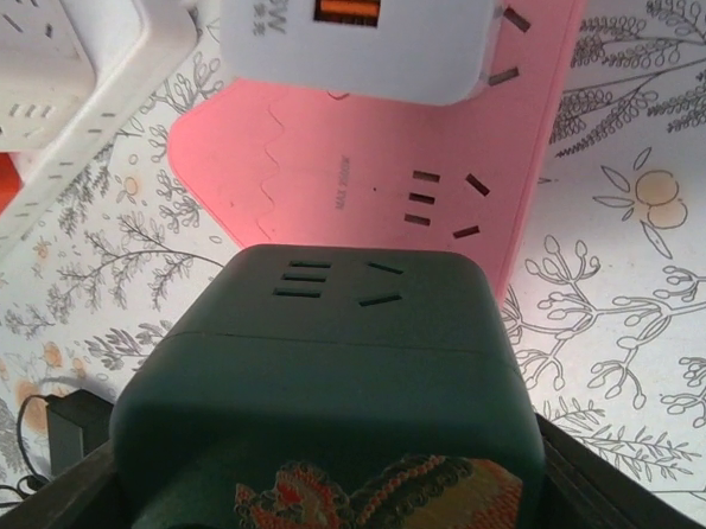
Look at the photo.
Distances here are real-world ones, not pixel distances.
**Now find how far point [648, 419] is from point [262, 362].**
Roughly 5.8 inches.

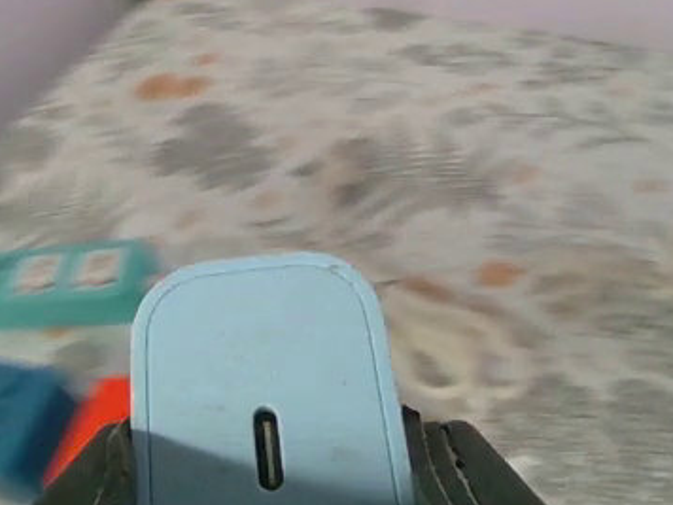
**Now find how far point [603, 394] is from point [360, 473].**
Roughly 14.8 inches.

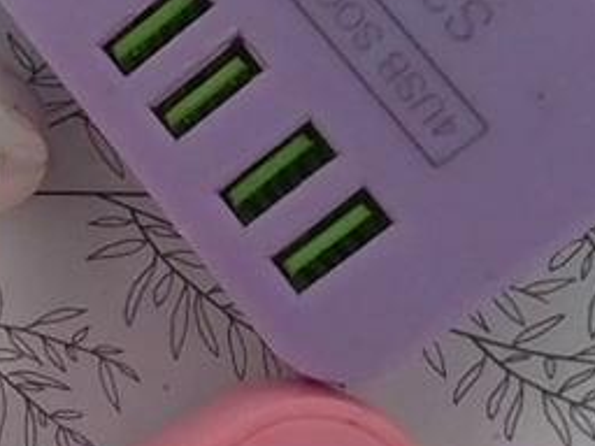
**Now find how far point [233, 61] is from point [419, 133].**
Roughly 0.9 inches.

